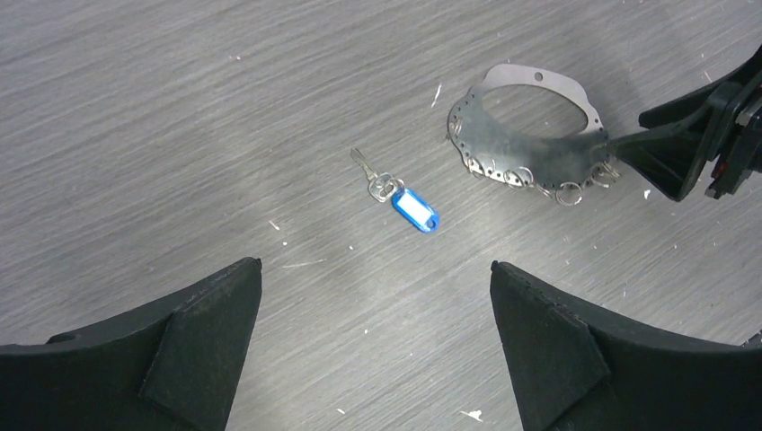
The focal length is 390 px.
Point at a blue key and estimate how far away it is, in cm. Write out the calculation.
Location: (411, 206)
Edge pixels: (396, 193), (436, 228)
Apparent span = √((436 - 396)² + (228 - 193)²) = 53 px
True span ≈ 4.8 cm
Distance from the camera = focal length × true span / apparent span = 390 × 4.8 / 53 = 35.3 cm
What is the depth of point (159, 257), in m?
0.307
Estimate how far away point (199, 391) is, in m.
0.098
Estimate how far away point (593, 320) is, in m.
0.085
